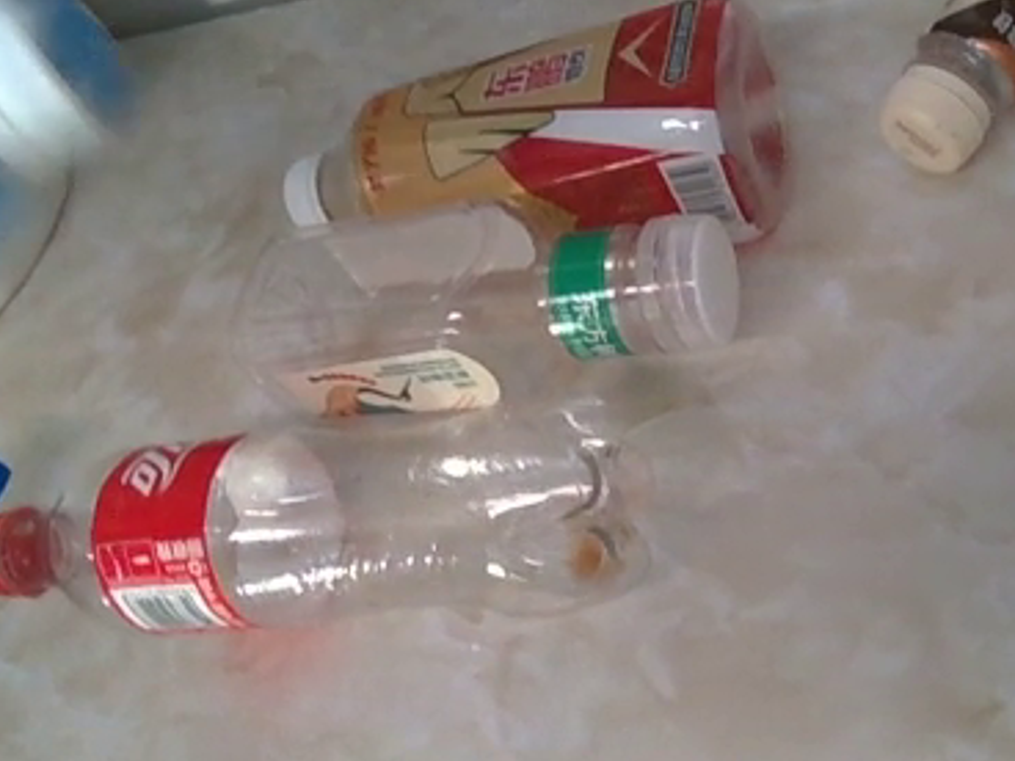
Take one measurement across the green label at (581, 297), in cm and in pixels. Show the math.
Physical span ~ 3.8 cm
Opposite edges: (571, 234), (592, 356)
Span in pixels = sqrt((592 - 571)**2 + (356 - 234)**2) = 124 px
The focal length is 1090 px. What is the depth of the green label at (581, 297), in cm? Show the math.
Distance from the camera = focal length * physical span / span in pixels = 1090 * 3.8 / 124 = 33.4 cm
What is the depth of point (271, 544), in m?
0.315
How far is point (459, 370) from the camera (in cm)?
33.6
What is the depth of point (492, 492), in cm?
31.9
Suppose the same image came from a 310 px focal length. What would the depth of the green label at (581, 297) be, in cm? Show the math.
Distance from the camera = focal length * physical span / span in pixels = 310 * 3.8 / 124 = 9.5 cm
